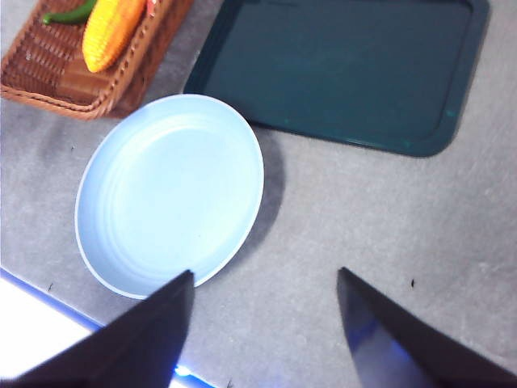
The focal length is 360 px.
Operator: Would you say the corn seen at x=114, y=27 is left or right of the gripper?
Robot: Left
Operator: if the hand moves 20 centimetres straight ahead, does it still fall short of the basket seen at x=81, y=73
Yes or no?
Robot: Yes
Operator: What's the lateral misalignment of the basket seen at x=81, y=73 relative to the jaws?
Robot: 22.6 centimetres to the left
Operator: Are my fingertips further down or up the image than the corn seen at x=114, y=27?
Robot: Down
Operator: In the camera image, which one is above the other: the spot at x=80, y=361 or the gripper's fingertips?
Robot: The gripper's fingertips
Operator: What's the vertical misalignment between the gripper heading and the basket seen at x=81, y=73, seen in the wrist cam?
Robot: 4.6 centimetres up
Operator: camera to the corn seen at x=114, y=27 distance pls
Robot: 40.3 centimetres
